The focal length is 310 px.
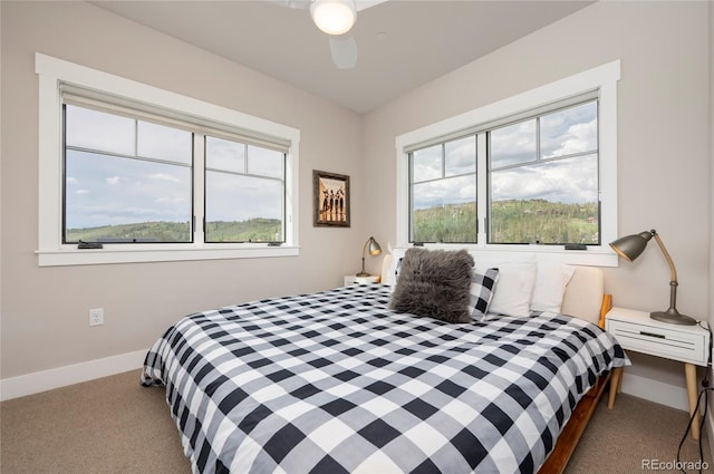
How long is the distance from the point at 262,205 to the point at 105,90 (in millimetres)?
1568

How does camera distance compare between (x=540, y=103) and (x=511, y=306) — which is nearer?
(x=511, y=306)

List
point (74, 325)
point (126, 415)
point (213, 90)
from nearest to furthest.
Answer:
point (126, 415) → point (74, 325) → point (213, 90)

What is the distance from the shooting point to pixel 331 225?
3.87m

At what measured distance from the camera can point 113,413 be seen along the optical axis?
1894mm

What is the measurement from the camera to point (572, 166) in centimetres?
248

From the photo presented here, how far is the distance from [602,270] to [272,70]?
3.40m

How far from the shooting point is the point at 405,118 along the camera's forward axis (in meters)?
3.62

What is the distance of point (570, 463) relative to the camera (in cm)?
150

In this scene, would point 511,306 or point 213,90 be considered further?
point 213,90

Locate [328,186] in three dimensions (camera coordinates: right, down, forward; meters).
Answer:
(-0.35, -0.62, 3.82)

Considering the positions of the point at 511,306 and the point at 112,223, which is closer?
the point at 511,306

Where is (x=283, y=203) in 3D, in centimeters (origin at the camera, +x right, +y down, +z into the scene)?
(-84, -38, 357)

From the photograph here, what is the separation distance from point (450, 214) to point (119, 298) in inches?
121

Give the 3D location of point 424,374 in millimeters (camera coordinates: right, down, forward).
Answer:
(248, 504, 1145)

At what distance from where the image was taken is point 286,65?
307cm

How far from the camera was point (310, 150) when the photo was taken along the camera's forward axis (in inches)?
144

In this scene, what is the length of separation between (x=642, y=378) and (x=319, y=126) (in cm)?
367

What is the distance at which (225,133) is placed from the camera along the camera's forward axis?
3.07 m

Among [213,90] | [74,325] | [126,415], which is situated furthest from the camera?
[213,90]

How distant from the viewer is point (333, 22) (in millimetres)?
1538

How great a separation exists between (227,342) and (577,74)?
118 inches

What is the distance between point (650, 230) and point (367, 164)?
2.89m
